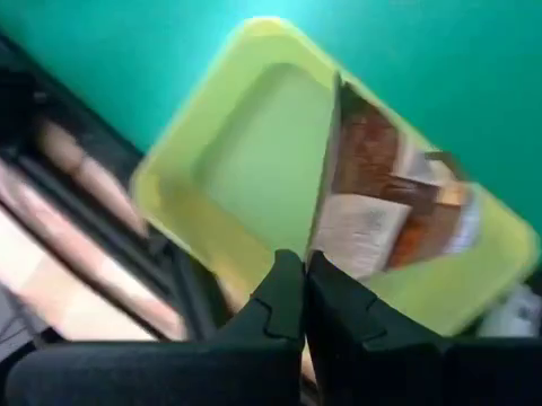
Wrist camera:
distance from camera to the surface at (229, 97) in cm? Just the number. 21.5
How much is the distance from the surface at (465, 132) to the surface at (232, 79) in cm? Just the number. 13.9
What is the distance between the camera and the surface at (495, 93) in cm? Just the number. 20.8
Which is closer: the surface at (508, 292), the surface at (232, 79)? surface at (232, 79)
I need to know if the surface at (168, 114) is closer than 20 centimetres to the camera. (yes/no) no
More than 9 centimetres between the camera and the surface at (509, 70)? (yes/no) yes
